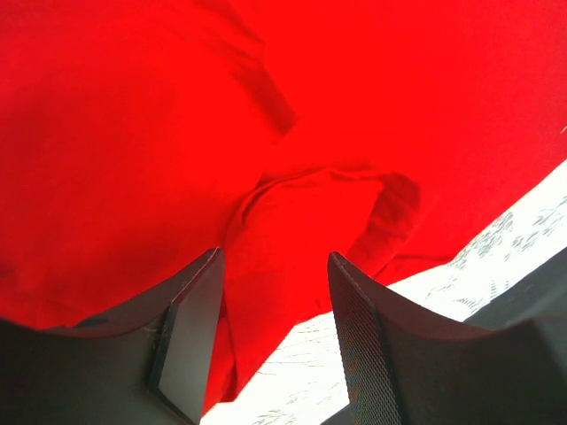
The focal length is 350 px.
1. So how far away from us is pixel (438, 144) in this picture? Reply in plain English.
The z-distance from the camera to pixel (438, 144) is 230 mm.
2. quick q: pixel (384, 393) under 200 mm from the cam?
yes
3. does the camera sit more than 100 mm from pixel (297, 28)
yes
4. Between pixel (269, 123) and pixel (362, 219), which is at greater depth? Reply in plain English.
In terms of distance to the camera, between pixel (269, 123) and pixel (362, 219) the larger belongs to pixel (362, 219).
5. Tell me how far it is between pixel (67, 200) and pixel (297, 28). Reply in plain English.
Pixel (67, 200) and pixel (297, 28) sit about 135 mm from each other.
